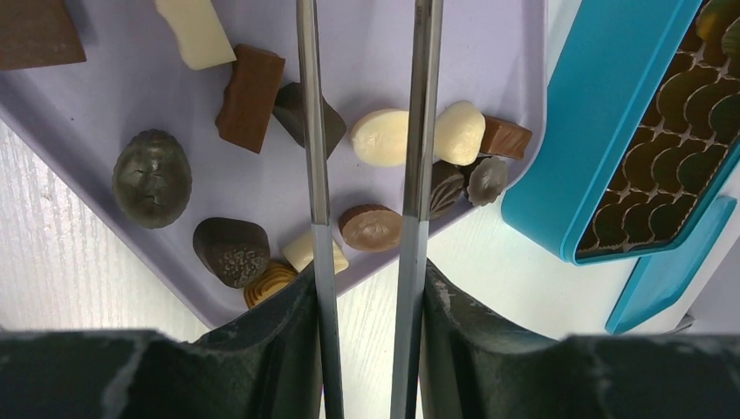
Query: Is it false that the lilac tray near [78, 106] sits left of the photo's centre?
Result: no
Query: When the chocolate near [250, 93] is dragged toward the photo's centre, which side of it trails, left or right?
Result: left
